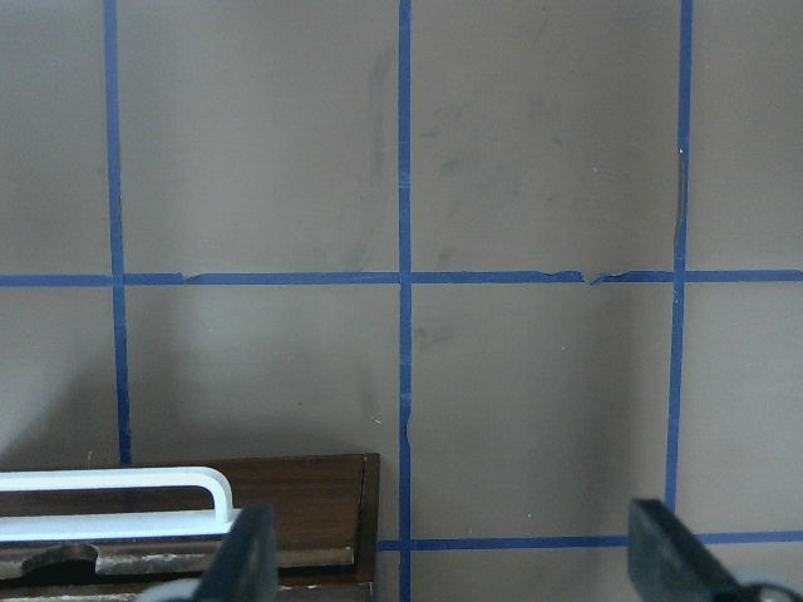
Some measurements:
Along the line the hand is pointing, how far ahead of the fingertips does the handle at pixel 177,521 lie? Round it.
That'd be 18 centimetres.
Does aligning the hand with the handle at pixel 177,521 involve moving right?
Nope.
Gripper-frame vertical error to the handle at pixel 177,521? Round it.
It's 9 centimetres down in the gripper's frame.
